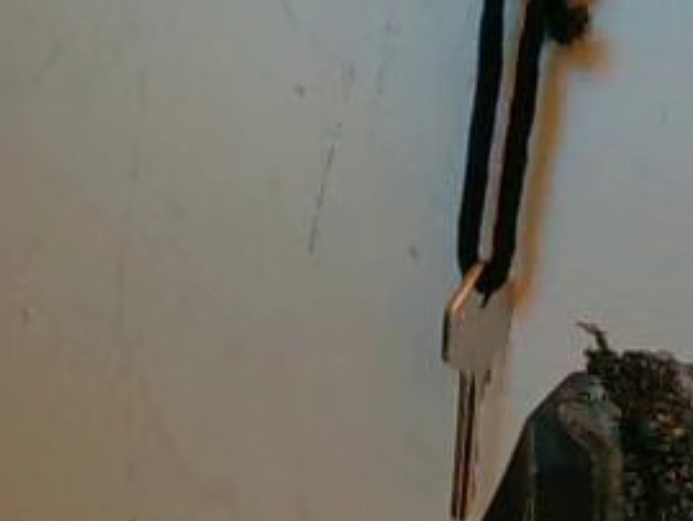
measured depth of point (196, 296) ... 223 millimetres
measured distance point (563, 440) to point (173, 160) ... 148 millimetres
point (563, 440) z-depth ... 86 millimetres
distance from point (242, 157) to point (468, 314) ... 61 millimetres
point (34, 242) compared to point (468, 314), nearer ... point (468, 314)
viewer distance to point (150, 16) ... 216 millimetres
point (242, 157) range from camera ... 211 millimetres
